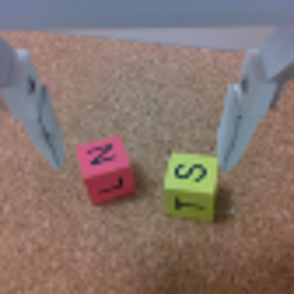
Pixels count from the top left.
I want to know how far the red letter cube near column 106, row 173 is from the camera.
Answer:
Looks like 10.3 in.
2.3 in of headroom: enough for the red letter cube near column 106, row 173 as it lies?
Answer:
Yes.
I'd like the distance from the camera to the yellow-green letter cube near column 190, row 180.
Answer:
9.9 in, roughly.
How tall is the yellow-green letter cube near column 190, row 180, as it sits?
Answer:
Its top is 1.4 in up.
